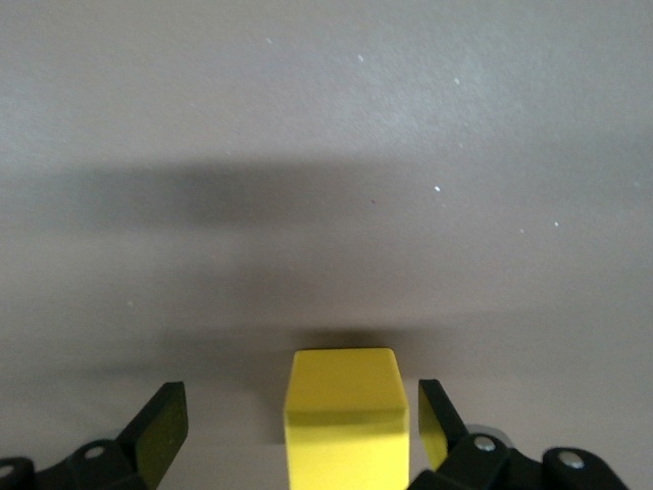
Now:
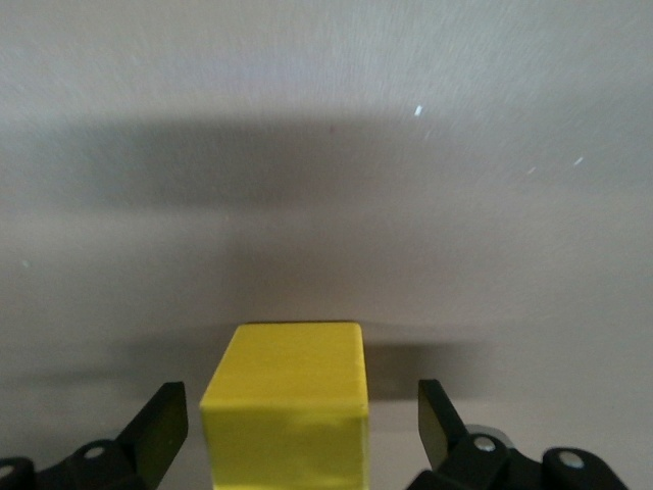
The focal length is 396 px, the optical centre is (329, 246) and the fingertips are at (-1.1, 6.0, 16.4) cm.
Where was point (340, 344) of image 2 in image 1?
[379, 365]
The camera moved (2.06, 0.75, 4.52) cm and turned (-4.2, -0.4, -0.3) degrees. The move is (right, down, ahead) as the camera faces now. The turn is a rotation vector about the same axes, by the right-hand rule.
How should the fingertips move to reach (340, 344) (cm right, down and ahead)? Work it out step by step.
In image 1: (379, 365)
Lens distortion: small
Corrected for the turn = (379, 365) rotated by (4.2, 0.4, 0.3) degrees = (380, 334)
Shift in x = 380 - 340 = 40 px
Pixels from centre = 380 - 329 = 51 px
Depth = (focal length · move right - pixels from centre · move ahead) / shift = (396 · 2.06 - 51 · 4.52) / 40 = (815.76 - 230.52) / 40 = 585.24 / 40 = 14.6 cm
Right of the camera = (x - centre x) · depth / focal length = (340 - 329) · 14.6 / 396 = 0.4 cm
Down from the camera = (y - centre y) · depth / focal length = (344 - 246) · 14.6 / 396 = 3.6 cm
Offset = (right, down, depth) - fingertips = (0.4, 3.6, 14.6) - (-1.1, 6.0, 16.4) = (1.5, -2.4, -1.8) cm
Between the fingers? no
